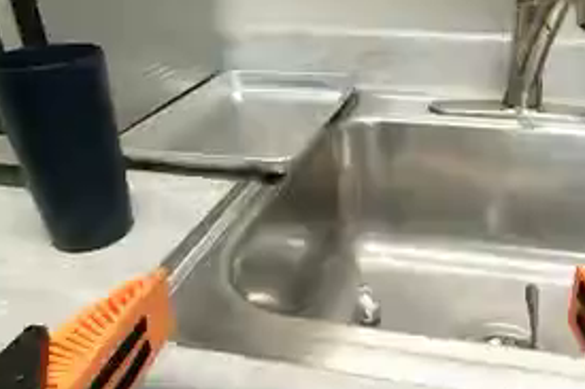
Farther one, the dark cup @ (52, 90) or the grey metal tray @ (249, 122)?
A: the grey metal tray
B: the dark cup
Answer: A
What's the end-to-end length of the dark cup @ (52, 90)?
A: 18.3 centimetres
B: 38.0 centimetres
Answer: A
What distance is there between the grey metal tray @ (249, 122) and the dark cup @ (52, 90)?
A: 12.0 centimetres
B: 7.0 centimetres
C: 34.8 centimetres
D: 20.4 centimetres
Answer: C
